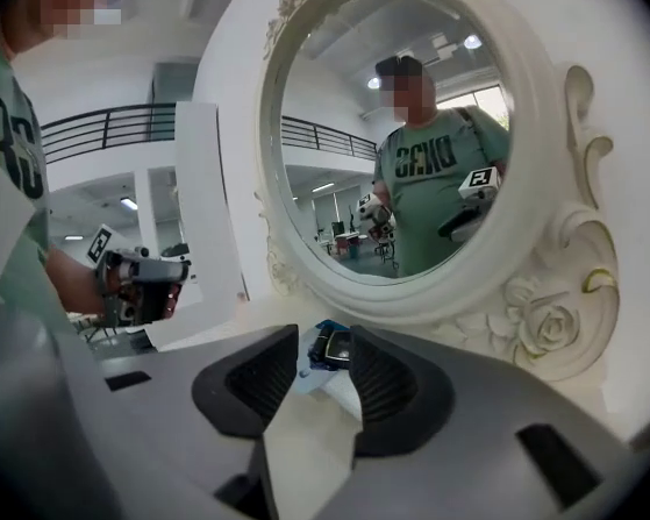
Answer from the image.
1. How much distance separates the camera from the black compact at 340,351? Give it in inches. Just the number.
10.0
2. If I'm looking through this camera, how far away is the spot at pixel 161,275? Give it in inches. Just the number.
7.1
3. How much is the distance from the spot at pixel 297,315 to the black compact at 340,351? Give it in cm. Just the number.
18.5
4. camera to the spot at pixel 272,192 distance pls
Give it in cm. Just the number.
39.6
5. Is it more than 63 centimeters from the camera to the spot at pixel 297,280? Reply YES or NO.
NO
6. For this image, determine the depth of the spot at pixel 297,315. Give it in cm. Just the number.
41.5
